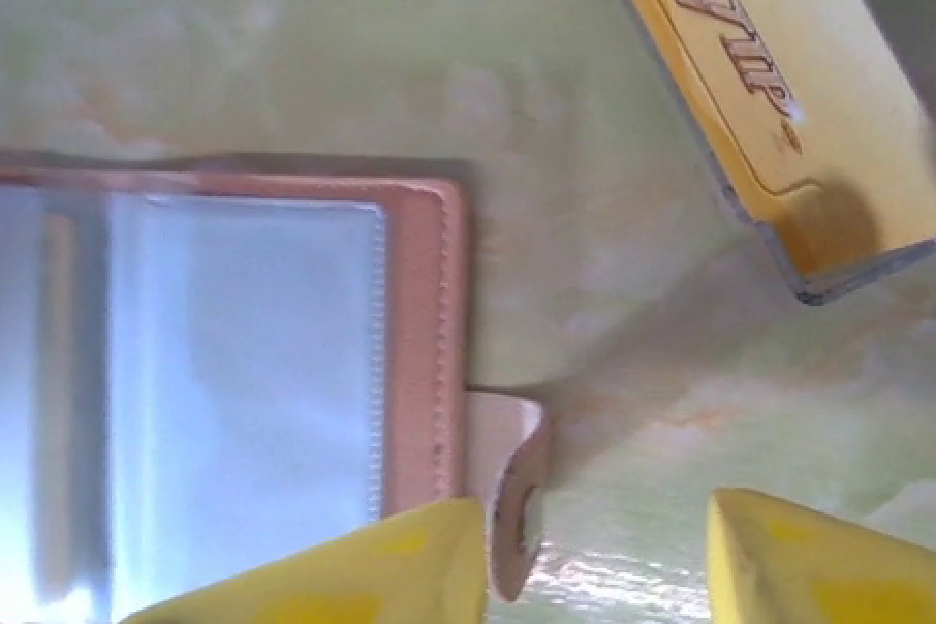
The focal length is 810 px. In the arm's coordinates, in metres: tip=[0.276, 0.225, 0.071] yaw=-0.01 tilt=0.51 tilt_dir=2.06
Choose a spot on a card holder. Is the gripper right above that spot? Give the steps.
Card holder: at (191, 370)
Where the gripper would land: (674, 414)
Gap right in the image ≈ -0.101 m
Gap up in the image ≈ 0.006 m
Image right, in the arm's axes = (cos(yaw), sin(yaw)) = (cos(-0.01), sin(-0.01)) = (1.000, -0.010)
Image up, in the arm's axes = (-sin(yaw), cos(yaw)) = (0.010, 1.000)
Move = gap right × image right + gap up × image up = -0.101 × (1.000, -0.010) + 0.006 × (0.010, 1.000) = (-0.101, 0.007) m
New position = tip + move = (0.276, 0.225) + (-0.101, 0.007) = (0.175, 0.232) m
Distance to move = √((-0.101)² + 0.007²) = 0.101 m
Lined up (within 0.02 m)? 0.101 ≥ 0.02, so no
